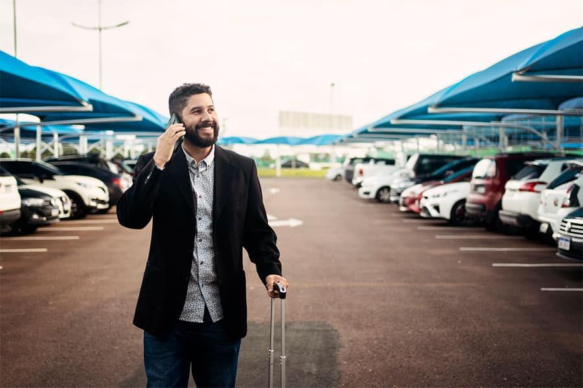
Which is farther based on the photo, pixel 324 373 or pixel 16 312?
pixel 16 312

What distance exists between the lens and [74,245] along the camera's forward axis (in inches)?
440

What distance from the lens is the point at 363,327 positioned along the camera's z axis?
567 centimetres

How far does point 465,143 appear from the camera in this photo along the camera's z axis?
92.9ft

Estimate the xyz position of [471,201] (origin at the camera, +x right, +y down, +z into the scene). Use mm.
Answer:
(3907, 162, 13164)

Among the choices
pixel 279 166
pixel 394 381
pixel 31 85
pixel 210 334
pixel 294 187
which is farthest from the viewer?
pixel 279 166

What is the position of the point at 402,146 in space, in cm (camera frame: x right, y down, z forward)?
(762, -327, 4156)

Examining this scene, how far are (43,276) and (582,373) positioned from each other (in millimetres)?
6654

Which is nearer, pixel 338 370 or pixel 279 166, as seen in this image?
pixel 338 370

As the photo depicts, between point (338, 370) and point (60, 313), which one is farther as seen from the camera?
point (60, 313)

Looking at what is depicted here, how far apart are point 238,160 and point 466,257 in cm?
792

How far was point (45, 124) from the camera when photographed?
601 inches

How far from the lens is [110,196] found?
54.7 ft

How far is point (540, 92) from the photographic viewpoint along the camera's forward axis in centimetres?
1539

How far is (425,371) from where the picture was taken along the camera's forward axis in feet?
14.7

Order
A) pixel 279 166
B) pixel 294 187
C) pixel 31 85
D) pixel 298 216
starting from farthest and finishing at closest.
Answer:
pixel 279 166
pixel 294 187
pixel 298 216
pixel 31 85

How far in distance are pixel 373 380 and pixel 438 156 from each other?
16.2m

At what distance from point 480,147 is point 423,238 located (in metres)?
31.7

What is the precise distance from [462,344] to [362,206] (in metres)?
15.6

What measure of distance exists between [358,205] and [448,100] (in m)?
6.63

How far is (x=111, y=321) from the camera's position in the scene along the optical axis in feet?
19.3

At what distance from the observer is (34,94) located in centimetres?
1345

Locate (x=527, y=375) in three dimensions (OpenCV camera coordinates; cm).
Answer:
(172, 132, 441)
